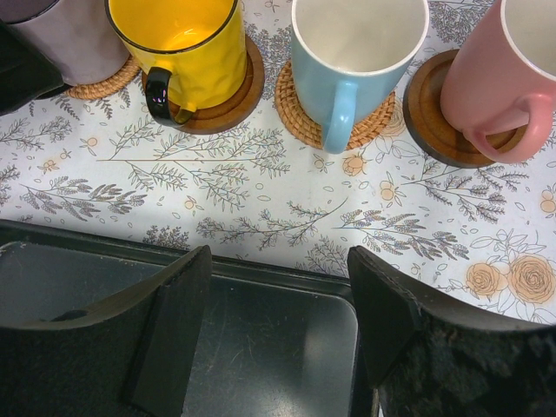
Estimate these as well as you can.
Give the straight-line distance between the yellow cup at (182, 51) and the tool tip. 5.9 in.
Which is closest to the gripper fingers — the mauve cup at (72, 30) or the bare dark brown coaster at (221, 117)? The bare dark brown coaster is the closer one.
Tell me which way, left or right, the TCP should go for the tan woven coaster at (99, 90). I'm going with left.
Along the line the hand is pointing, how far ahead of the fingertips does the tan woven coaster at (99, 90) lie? 7.8 in forward.
